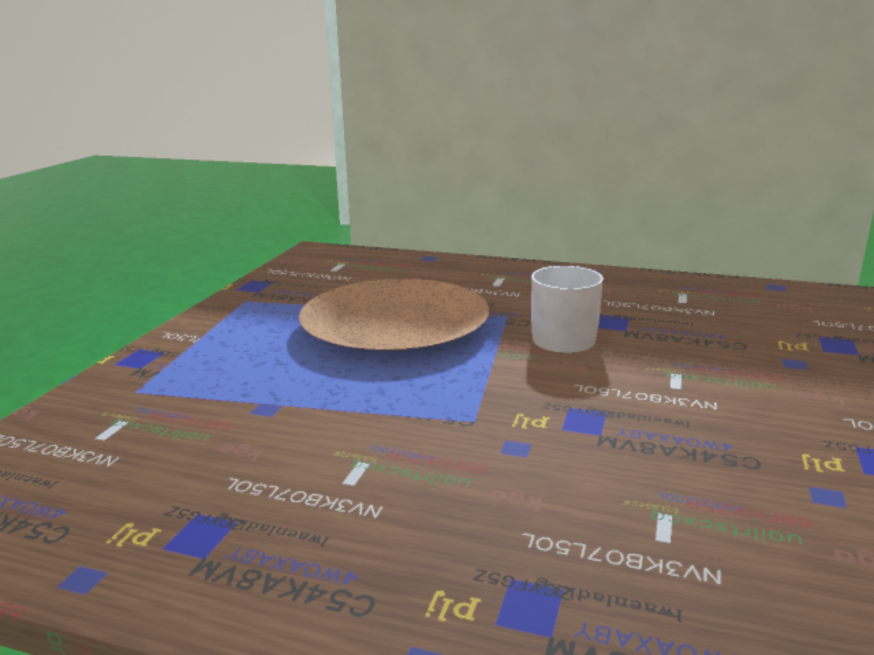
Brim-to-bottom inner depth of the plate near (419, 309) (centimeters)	1.7
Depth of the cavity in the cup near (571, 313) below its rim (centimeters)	7.2
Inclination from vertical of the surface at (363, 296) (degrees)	65
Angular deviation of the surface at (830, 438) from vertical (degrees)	90
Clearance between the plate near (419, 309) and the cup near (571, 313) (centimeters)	5.0
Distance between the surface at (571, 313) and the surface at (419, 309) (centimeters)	21.0
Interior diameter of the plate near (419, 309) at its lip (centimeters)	21.6
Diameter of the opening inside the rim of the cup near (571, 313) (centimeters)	7.3
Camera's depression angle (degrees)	23
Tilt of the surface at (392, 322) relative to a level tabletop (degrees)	0
